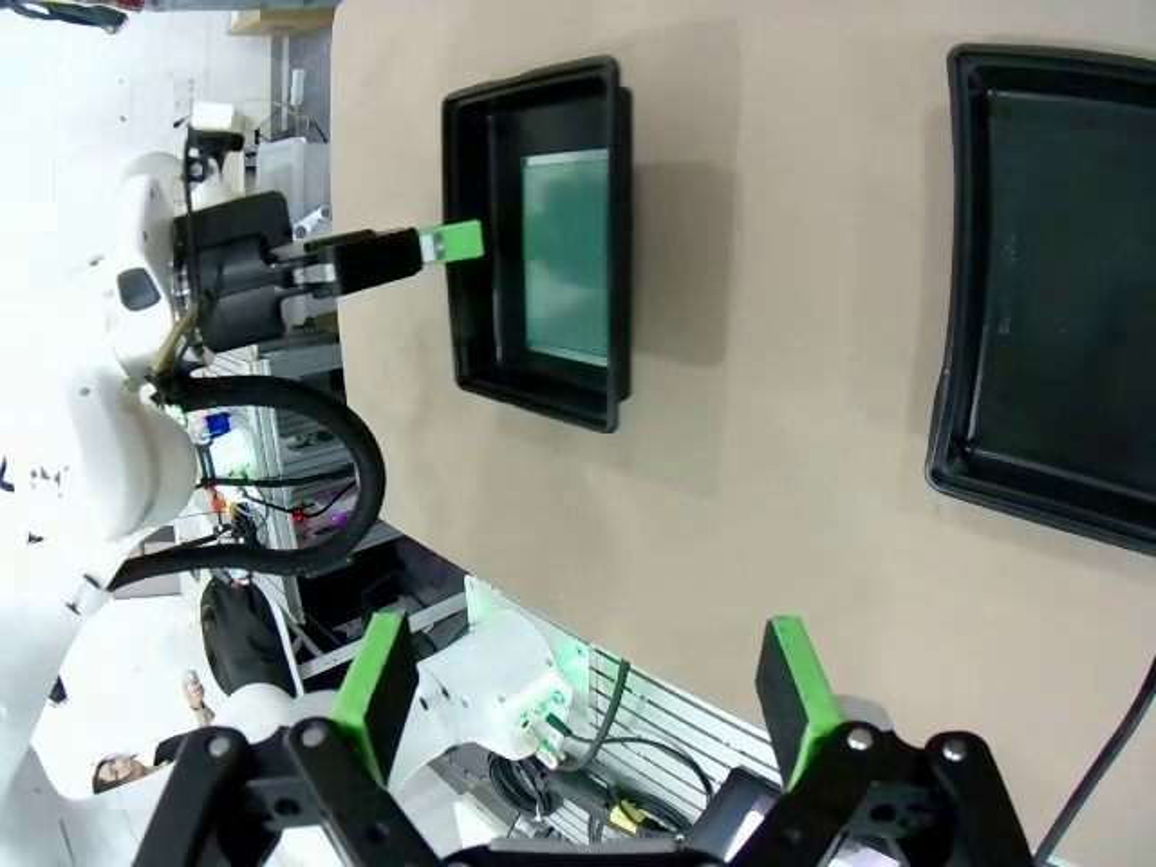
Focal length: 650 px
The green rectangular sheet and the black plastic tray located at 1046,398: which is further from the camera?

green rectangular sheet

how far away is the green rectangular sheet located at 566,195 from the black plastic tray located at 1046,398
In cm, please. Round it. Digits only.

28

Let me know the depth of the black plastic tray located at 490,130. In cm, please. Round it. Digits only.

37

